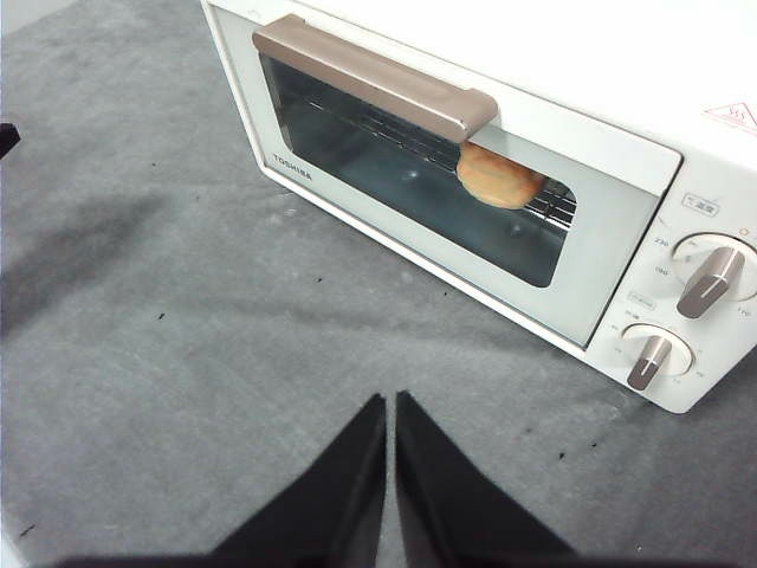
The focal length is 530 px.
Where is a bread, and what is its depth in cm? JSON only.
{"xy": [492, 178], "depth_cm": 31.3}
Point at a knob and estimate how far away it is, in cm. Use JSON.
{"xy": [655, 352], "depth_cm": 27.1}
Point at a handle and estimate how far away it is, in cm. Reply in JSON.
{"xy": [451, 111], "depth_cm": 23.0}
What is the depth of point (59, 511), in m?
0.33
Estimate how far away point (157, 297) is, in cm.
41.9
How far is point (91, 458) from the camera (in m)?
0.35
